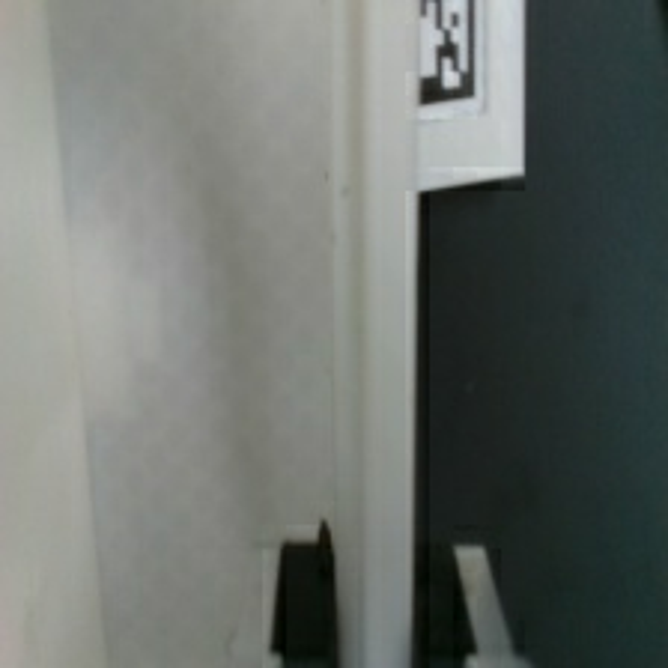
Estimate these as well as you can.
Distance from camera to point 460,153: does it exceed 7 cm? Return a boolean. true
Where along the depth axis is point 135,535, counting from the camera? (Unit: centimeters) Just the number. 14.6
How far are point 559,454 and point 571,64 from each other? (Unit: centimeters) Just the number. 7.8
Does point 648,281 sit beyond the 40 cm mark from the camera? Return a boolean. false
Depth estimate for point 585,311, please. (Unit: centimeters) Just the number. 16.9
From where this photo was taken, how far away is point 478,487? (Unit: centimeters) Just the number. 17.5
